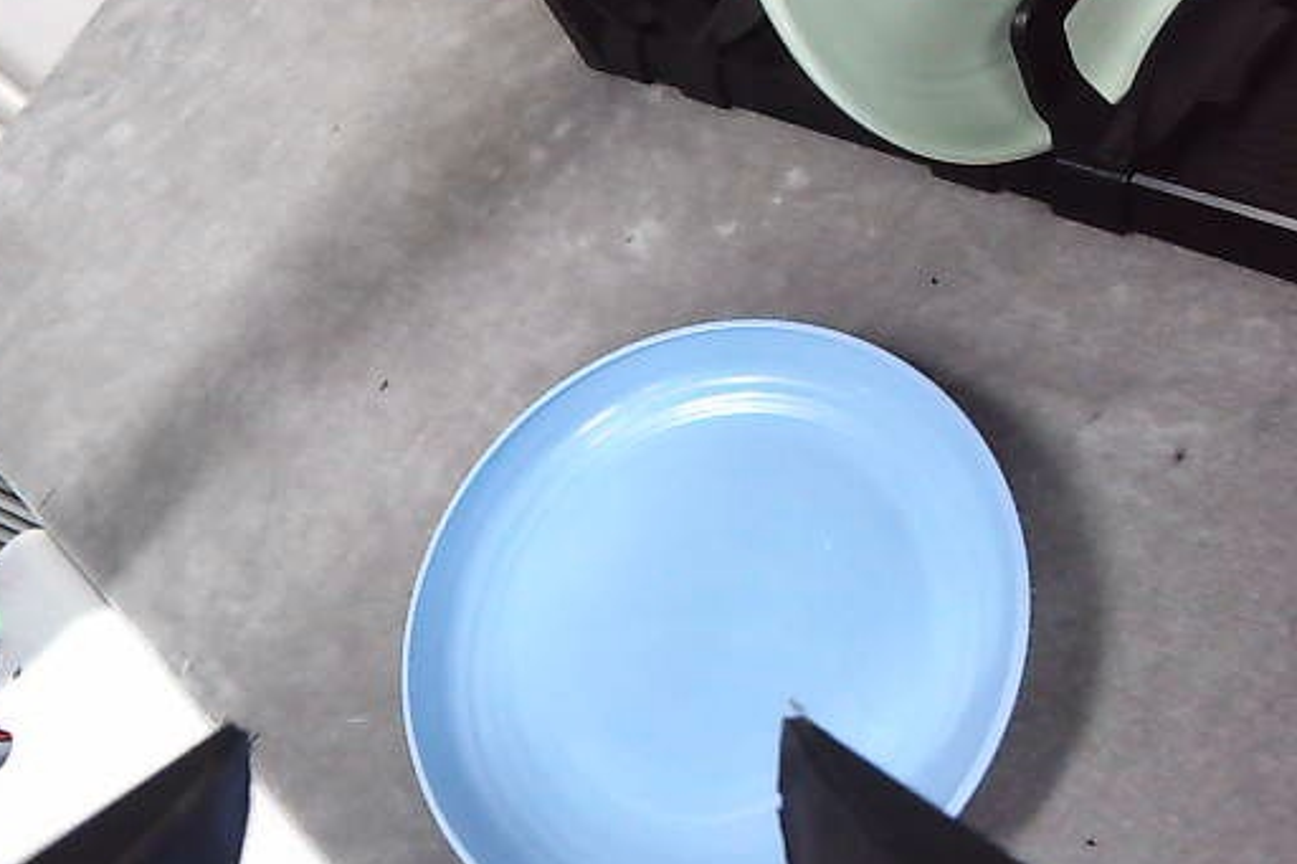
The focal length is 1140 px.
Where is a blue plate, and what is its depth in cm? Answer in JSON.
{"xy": [738, 525], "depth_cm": 36.8}
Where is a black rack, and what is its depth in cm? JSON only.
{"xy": [1189, 160], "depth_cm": 33.2}
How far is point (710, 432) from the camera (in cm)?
38.6
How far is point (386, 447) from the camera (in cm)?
47.7
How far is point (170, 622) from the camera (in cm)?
50.2
